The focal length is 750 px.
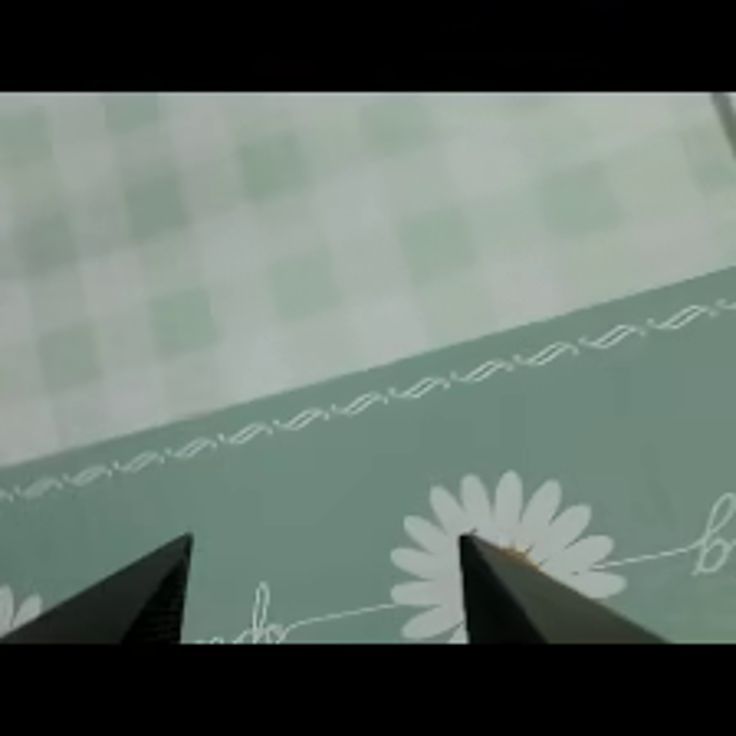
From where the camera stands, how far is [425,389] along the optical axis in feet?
1.403

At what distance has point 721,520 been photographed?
15.04 inches

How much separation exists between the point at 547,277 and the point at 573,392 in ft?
0.218

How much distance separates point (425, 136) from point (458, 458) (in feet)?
0.626

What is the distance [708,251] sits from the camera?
0.401m

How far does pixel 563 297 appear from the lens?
417 millimetres

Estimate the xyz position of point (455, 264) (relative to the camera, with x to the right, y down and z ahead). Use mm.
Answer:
(78, -83, 432)

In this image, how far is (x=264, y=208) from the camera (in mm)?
464

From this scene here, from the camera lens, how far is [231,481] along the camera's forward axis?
0.448 metres

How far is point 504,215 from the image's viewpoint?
42.9cm

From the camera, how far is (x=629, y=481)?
0.395m

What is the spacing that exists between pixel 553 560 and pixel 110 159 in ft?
1.212

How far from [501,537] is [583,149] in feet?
0.723

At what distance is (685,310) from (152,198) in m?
0.322

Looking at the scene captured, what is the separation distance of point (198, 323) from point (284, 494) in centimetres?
11.9

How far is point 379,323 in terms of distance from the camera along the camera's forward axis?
0.438 meters

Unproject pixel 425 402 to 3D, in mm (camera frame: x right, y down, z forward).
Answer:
(60, -4, 427)

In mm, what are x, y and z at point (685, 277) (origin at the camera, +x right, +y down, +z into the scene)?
(194, -70, 402)
